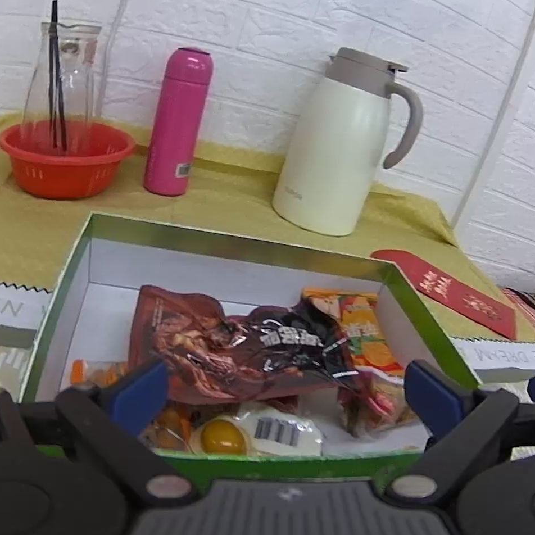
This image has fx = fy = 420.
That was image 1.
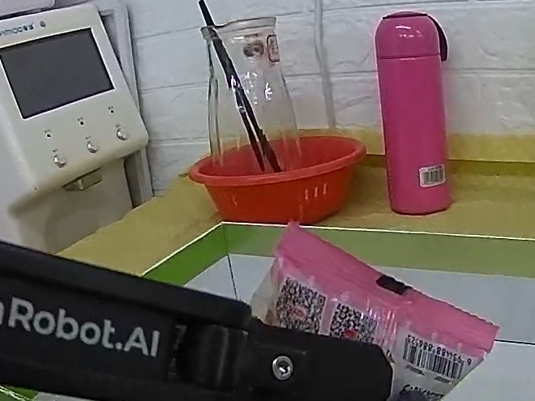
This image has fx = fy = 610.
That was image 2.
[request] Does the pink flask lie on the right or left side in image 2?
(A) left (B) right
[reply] (B) right
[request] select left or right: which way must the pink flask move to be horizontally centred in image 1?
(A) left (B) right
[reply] (B) right
